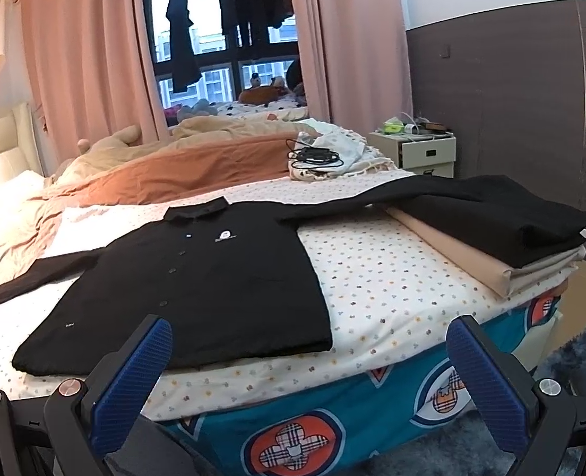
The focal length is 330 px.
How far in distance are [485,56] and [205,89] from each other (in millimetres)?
2121

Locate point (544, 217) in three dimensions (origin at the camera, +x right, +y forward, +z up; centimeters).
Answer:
(42.0, 45.3, 2.9)

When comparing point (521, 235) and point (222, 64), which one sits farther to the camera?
point (222, 64)

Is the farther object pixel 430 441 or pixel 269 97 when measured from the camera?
pixel 269 97

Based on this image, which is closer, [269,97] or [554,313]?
[554,313]

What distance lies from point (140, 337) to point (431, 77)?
2.250 m

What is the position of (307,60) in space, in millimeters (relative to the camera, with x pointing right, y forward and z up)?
(77, 1776, 1027)

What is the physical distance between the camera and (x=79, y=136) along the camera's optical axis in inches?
66.07

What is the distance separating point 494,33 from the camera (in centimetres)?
126.5

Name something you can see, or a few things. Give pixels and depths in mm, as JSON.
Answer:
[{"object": "curtains", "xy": [89, 19], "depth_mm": 1409}]

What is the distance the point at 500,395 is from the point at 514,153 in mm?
1782

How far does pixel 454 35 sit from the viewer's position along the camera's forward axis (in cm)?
153.8

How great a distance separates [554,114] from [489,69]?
0.465 m

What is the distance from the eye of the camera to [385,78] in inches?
76.36

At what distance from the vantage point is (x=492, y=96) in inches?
56.69

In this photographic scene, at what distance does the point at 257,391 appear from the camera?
1.272 ft

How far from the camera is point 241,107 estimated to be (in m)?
2.357

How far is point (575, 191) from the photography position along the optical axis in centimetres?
111.3
